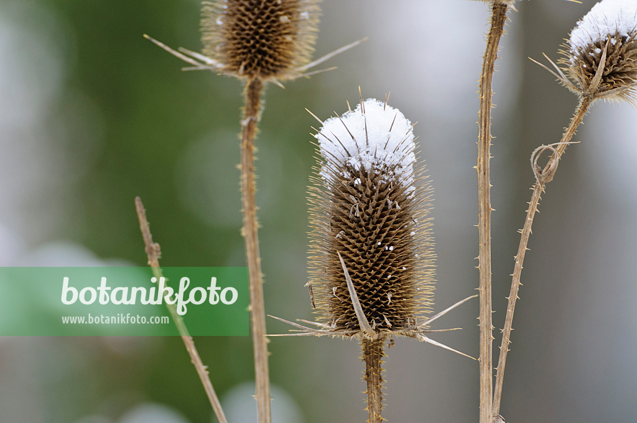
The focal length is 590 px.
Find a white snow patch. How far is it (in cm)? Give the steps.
Pixel: (369, 140)
Opposite edges: (316, 134), (414, 146)
Size in the image = sqrt((414 - 316)**2 + (146 - 134)**2) = 99 px
Physical size ~ 3.0 cm
Depth = focal length * physical size / size in the image = 590 * 3.0 / 99 = 17.9 cm
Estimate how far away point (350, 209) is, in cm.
17.6
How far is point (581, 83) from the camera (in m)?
0.170
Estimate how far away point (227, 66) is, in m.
0.143
